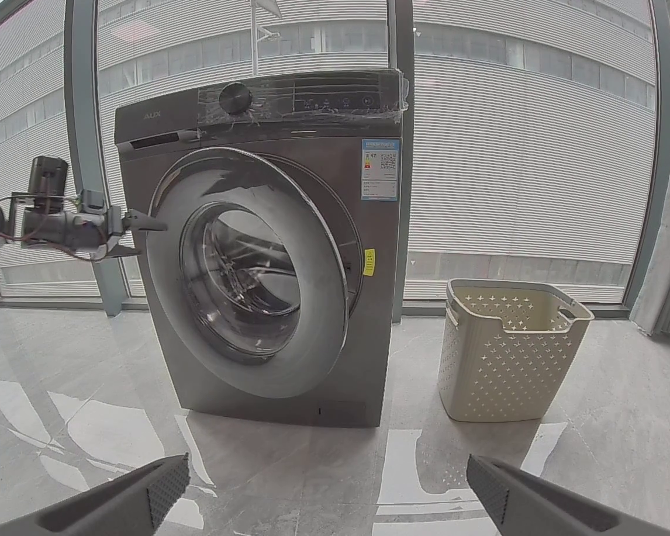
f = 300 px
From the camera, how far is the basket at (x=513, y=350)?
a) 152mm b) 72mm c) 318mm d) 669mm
d
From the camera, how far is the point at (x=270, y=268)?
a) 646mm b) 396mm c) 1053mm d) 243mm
a
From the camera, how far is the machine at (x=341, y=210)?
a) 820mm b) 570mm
b
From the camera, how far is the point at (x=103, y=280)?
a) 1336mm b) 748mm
a
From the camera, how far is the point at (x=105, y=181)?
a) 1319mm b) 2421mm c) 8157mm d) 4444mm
a
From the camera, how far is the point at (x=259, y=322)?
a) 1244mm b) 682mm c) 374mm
b
